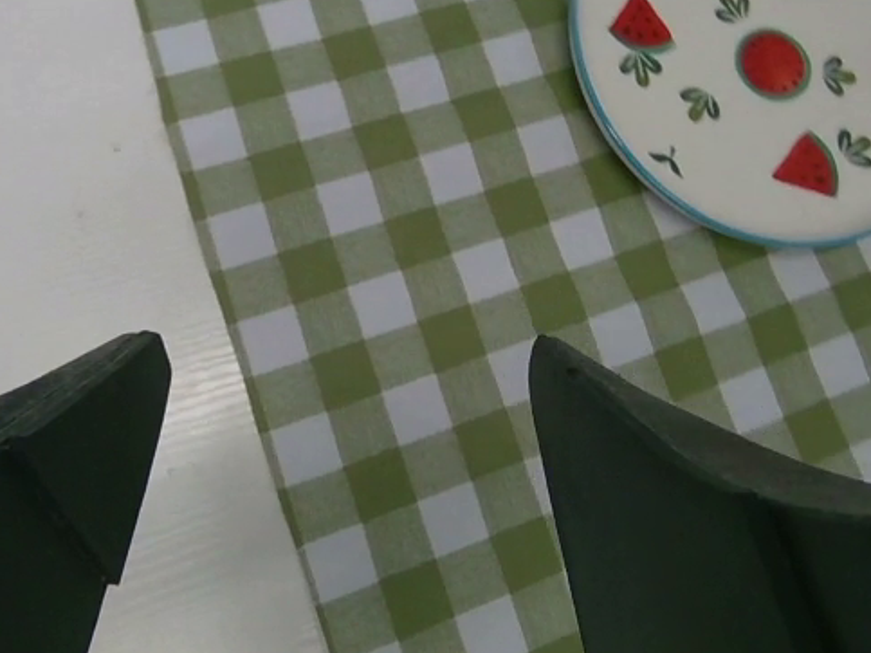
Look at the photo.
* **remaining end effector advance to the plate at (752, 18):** 24.7 cm
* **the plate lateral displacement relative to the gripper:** 20.0 cm to the right
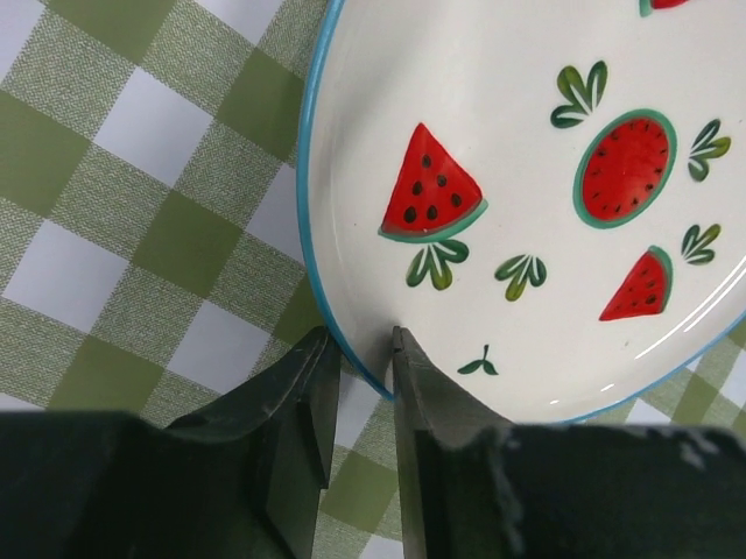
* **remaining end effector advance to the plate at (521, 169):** 3.4 cm
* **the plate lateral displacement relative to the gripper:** 4.8 cm to the right
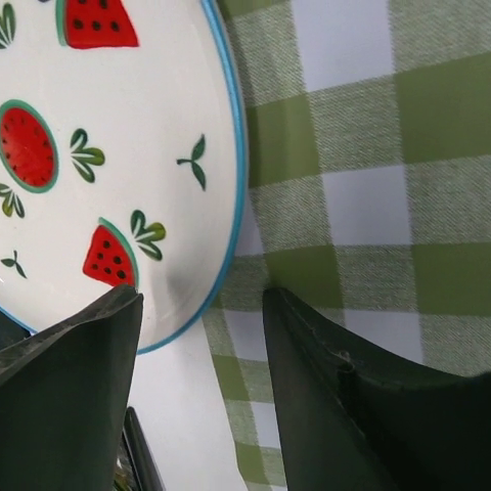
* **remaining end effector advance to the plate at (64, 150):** 5.5 cm
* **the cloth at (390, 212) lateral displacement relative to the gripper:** 5.8 cm to the right
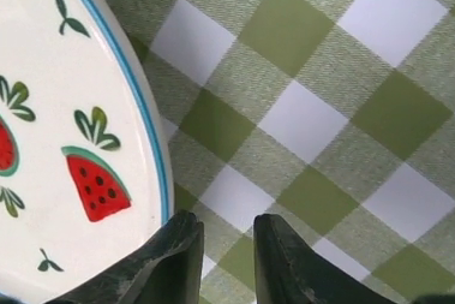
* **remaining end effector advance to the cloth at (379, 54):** 4.5 cm
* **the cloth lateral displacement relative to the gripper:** 5.0 cm to the right
